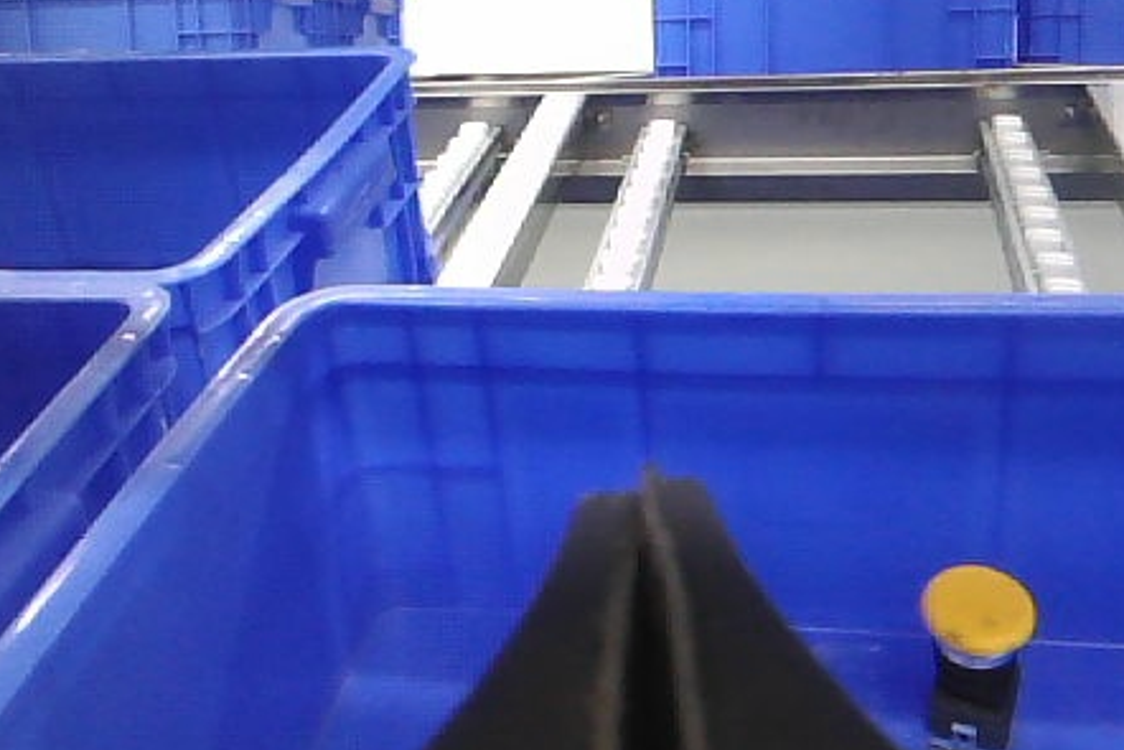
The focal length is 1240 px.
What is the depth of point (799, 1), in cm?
133.3
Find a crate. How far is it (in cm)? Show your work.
Pixel: (883, 6)
Endpoints: (654, 16), (1015, 1)
Apparent size = √((1015 − 654)² + (16 − 1)²) = 361 px
Real size ≈ 38.1 cm
Distance from the camera = focal length × real size ÷ apparent size = 1240 × 38.1 ÷ 361 = 130.9 cm
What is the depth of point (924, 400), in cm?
46.3
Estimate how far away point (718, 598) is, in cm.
9.1
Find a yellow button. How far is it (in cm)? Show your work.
Pixel: (977, 611)
Endpoints: (921, 611), (1036, 611)
Apparent size = 1036 − 921 = 115 px
Real size ≈ 3.8 cm
Distance from the camera = focal length × real size ÷ apparent size = 1240 × 3.8 ÷ 115 = 41.0 cm
